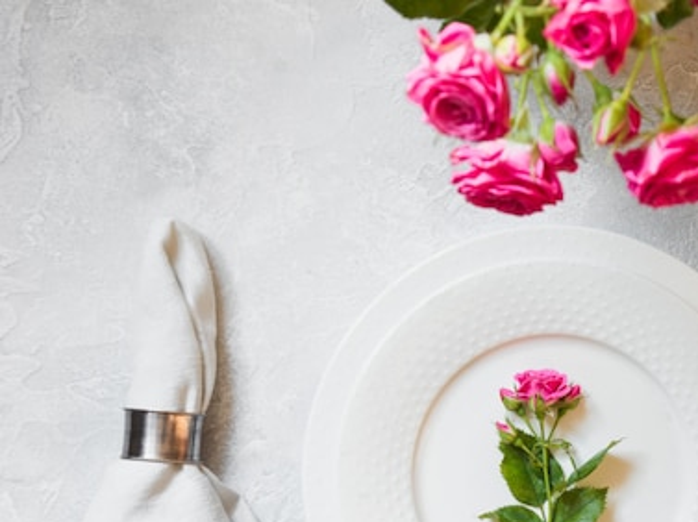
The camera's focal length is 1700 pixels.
- distance camera the stacked white plate at <656, 476>
Use cm. Answer in JSON.
- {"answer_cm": 103.5}
- So how far is the stacked white plate at <656, 476> from the silver napkin ring at <162, 437> in cm? Answer in JSON.
- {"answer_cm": 29.7}
- Depth to the silver napkin ring, please. Use cm. Answer in JSON.
- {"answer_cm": 100.8}
- What depth would a depth sensor at the camera report for the spot at <395, 456> in cm? Answer in JSON.
- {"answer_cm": 101.9}
- In three-dimensional space, how far apart are the spot at <0, 263> and the spot at <511, 400> in cm? Answer in JSON.
- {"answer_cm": 32.5}
- What distance separates the spot at <176, 206> from the camera in cm? Answer in JSON.
- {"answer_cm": 104.3}
